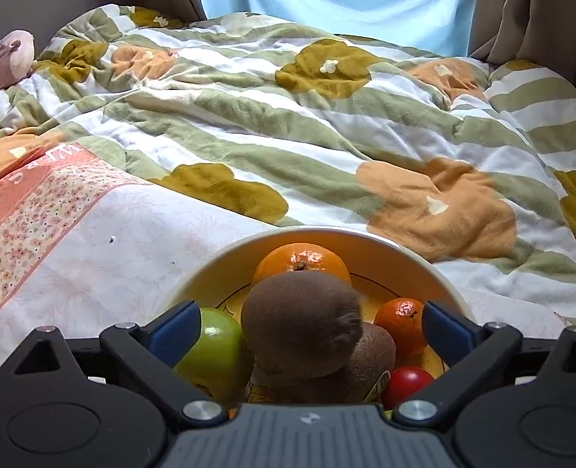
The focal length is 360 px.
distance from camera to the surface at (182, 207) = 335mm
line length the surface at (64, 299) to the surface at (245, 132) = 548mm
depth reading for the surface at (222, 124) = 749mm
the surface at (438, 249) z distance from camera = 496mm
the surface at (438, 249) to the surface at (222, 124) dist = 507mm
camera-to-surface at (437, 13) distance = 1050mm
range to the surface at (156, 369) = 73mm
